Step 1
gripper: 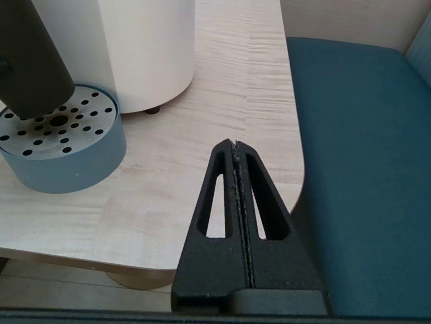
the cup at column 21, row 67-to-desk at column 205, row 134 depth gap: 5.2 inches
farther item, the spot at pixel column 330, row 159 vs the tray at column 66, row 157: The spot at pixel column 330, row 159
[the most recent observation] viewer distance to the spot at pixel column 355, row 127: 33.7 inches
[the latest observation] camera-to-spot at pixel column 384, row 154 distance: 30.9 inches
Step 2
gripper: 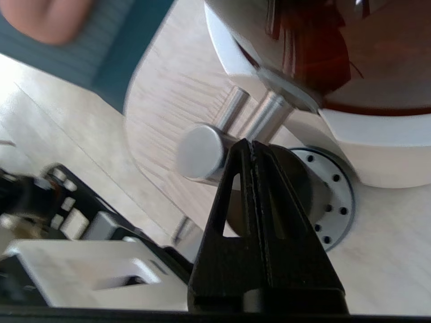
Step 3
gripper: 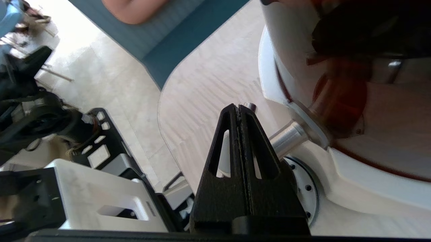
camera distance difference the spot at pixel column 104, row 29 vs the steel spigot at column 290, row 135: 33.2 inches
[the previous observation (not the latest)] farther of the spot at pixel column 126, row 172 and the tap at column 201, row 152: The spot at pixel column 126, row 172
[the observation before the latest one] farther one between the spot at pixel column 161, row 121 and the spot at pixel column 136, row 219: The spot at pixel column 136, row 219
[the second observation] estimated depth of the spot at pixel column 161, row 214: 58.0 inches
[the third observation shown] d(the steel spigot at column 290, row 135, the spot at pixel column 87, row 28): 129.4 inches
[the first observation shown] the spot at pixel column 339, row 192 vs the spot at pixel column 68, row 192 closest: The spot at pixel column 68, row 192
